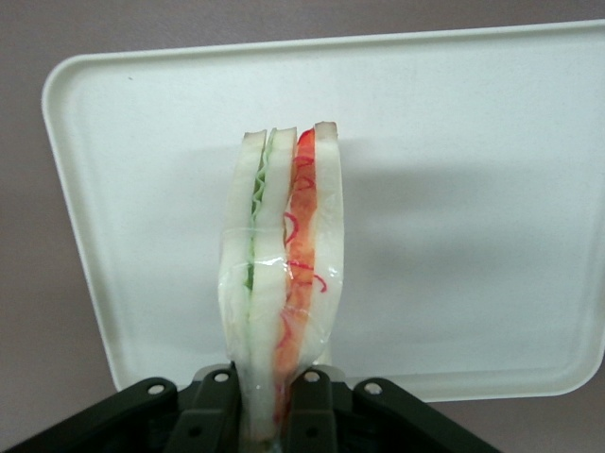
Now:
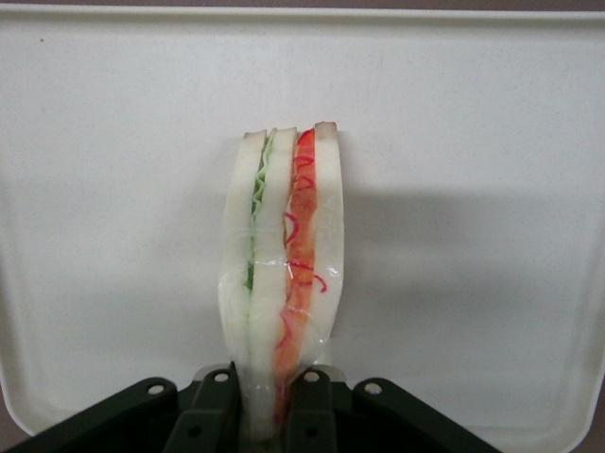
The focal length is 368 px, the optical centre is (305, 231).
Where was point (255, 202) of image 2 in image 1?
moved
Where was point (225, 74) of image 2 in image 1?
[285, 94]
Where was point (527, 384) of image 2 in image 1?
[548, 331]
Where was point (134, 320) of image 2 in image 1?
[216, 305]
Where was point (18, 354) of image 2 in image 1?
[120, 342]
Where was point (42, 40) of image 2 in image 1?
[131, 79]
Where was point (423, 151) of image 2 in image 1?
[452, 144]
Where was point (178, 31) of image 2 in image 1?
[244, 62]
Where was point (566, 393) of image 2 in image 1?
[581, 335]
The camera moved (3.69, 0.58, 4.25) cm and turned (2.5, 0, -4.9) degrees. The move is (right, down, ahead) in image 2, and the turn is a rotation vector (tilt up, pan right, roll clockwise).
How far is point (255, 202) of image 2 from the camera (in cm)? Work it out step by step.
Match in image 1: it moved, so can't triangulate
Estimated depth ≈ 15.6 cm
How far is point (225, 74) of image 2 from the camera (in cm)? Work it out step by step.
Match in image 1: (285, 94)
Lens distortion: small
Corrected for the turn = (285, 94) rotated by (-2.5, 0, 4.9) degrees = (296, 111)
Shift in x = 296 - 225 = 71 px
Pixels from centre = 296 - 305 = -9 px
Depth = (focal length · move right - pixels from centre · move ahead) / shift = (368 · 3.69 - (-9) · 4.25) / 71 = (1357.92 - (-38.25)) / 71 = 1396.17 / 71 = 19.7 cm
